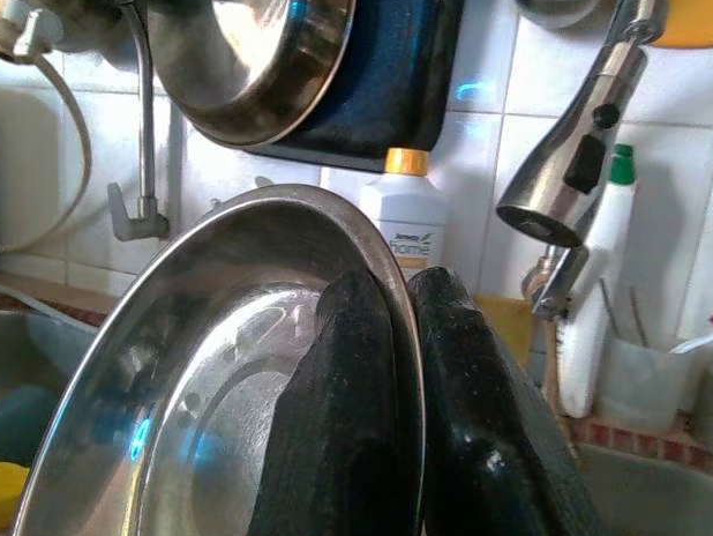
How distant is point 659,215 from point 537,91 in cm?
15.9

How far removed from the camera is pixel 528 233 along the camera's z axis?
0.275 meters

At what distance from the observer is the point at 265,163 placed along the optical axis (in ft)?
1.764

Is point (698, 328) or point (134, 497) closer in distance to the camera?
point (134, 497)

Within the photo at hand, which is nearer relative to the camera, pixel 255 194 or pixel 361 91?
pixel 255 194

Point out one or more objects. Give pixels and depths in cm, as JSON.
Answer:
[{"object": "bowl", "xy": [203, 421], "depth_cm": 17.6}]

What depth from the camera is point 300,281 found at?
0.539 ft

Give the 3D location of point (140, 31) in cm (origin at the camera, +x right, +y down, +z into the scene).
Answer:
(-23.8, -25.9, 50.7)

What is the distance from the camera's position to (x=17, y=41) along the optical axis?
372mm

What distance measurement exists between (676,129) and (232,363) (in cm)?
43.2

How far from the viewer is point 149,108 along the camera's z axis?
21.39 inches

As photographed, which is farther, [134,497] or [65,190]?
[65,190]

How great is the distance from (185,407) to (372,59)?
359 millimetres

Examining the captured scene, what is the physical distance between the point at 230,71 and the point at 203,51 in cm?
4.1

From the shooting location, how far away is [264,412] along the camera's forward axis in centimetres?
15.8

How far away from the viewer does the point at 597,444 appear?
15.73 inches

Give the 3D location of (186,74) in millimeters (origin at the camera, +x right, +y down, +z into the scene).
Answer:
(-175, -199, 476)

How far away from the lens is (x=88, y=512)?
168 millimetres
